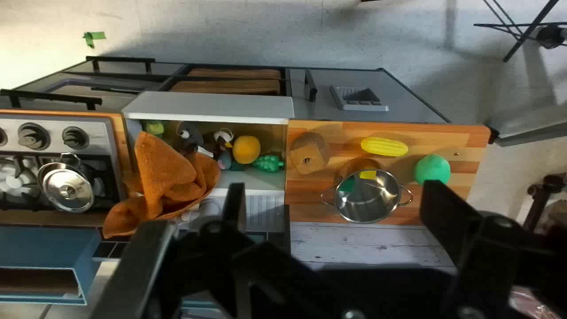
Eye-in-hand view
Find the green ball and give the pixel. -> 432,169
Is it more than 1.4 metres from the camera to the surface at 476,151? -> nope
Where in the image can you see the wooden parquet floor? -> not in frame
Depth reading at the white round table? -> white round table not visible
